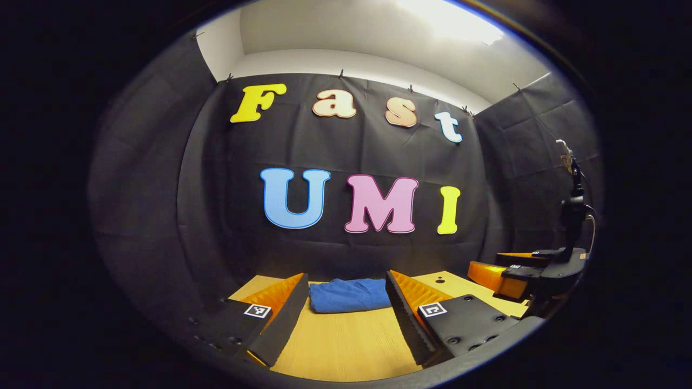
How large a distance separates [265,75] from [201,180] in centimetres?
74.9

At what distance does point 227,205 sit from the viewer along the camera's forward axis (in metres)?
0.695

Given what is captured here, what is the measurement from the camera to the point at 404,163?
77.9cm

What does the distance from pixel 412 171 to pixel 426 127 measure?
30.7 centimetres

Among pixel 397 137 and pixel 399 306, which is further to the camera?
pixel 397 137

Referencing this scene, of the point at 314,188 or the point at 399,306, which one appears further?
the point at 314,188

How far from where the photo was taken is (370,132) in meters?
0.762

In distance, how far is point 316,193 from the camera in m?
0.728

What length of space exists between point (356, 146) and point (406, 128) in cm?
29.9

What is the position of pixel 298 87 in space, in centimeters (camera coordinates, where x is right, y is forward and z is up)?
(-24.7, 71.1, 66.0)

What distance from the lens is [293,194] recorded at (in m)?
0.727

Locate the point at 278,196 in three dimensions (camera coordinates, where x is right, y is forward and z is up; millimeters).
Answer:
(-292, 714, 7)

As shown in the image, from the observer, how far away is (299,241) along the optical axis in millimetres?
733

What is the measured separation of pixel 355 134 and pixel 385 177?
10.62 inches

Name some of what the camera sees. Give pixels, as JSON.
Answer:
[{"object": "pale wood-grain tabletop", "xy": [346, 340]}]

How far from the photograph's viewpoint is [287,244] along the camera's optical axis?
0.726m

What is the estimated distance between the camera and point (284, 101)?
706 millimetres
